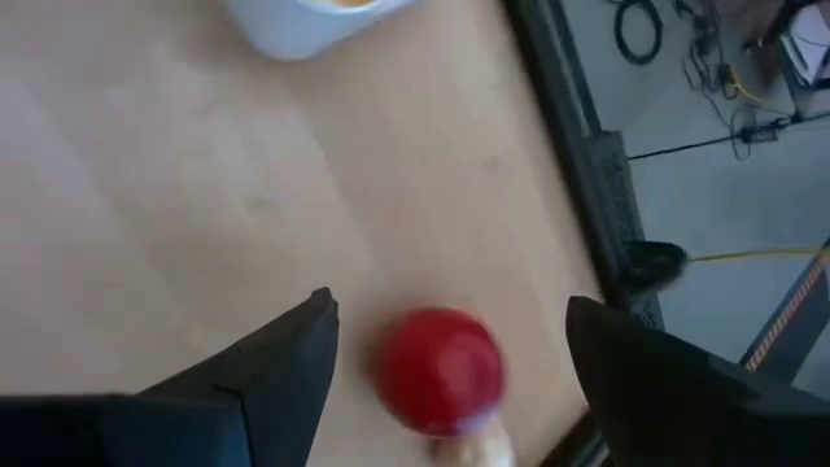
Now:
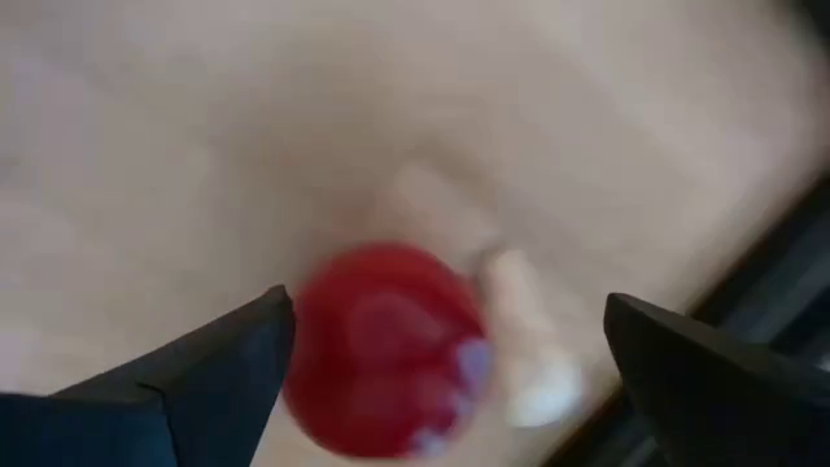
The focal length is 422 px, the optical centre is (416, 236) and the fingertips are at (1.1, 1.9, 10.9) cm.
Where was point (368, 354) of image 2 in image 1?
[453, 372]
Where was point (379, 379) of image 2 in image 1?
[462, 387]
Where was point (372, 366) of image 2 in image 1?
[457, 379]
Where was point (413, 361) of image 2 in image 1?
[483, 375]
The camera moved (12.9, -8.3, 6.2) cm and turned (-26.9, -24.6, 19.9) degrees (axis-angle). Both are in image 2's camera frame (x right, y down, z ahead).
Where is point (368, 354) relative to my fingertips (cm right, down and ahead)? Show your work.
In image 1: (453, 372)
Lens distortion: small
With the camera's turn undone = (453, 372) rotated by (26.9, 24.6, -19.9) degrees = (667, 116)
Shift in x = 667 - 368 = 299 px
Pixels from centre = 667 - 416 = 251 px
Depth = (focal length × move right - pixels from centre × move ahead) / shift = (422 × 12.9 - 251 × 6.2) / 299 = (5443.8 - 1556.2) / 299 = 3887.6 / 299 = 13.0 cm
Right of the camera = (x - centre x) × depth / focal length = (368 - 416) × 13.0 / 422 = -1.5 cm
Down from the camera = (y - centre y) × depth / focal length = (354 - 236) × 13.0 / 422 = 3.6 cm
Offset = (right, down, depth) - fingertips = (-1.5, 3.6, 13.0) - (1.1, 1.9, 10.9) = (-2.6, 1.7, 2.1) cm
Between the fingers? no
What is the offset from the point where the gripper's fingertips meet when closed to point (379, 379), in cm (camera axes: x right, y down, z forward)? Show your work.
In image 1: (462, 387)
Lens distortion: small
With the camera's turn undone = (462, 387) rotated by (26.9, 24.6, -19.9) degrees = (682, 128)
Shift in x = 682 - 379 = 303 px
Pixels from centre = 682 - 416 = 266 px
Depth = (focal length × move right - pixels from centre × move ahead) / shift = (422 × 12.9 - 266 × 6.2) / 303 = (5443.8 - 1649.2) / 303 = 3794.6 / 303 = 12.5 cm
Right of the camera = (x - centre x) × depth / focal length = (379 - 416) × 12.5 / 422 = -1.1 cm
Down from the camera = (y - centre y) × depth / focal length = (379 - 236) × 12.5 / 422 = 4.2 cm
Offset = (right, down, depth) - fingertips = (-1.1, 4.2, 12.5) - (1.1, 1.9, 10.9) = (-2.2, 2.3, 1.6) cm
Between the fingers? no
